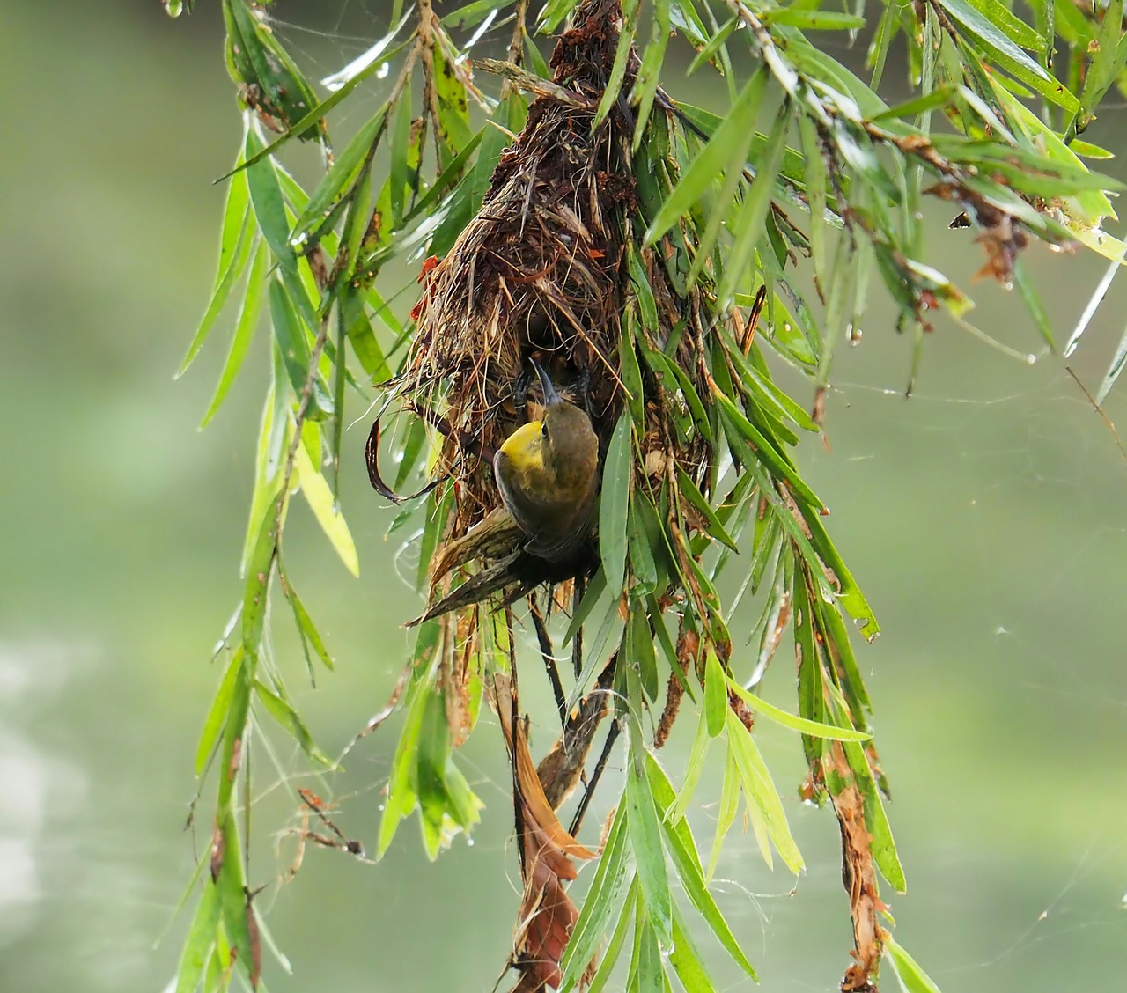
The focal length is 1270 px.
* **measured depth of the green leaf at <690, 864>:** 39.7 centimetres
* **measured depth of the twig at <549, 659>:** 48.3 centimetres
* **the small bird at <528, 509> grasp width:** 3.2 centimetres
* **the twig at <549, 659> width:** 0.4 centimetres
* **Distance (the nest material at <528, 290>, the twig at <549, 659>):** 14.2 centimetres
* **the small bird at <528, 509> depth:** 39.2 centimetres
